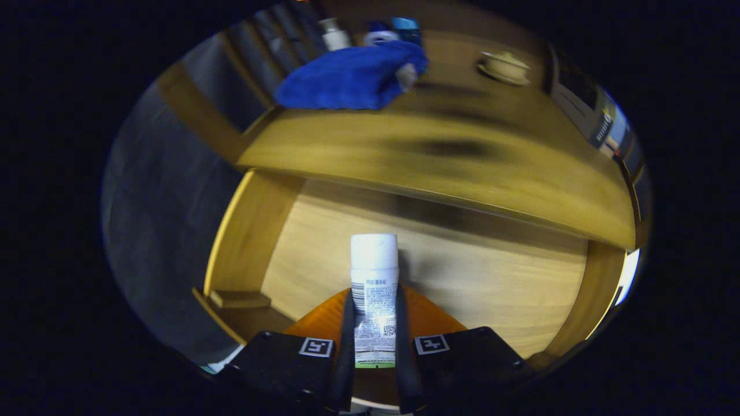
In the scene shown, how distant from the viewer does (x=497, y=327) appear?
14.4cm
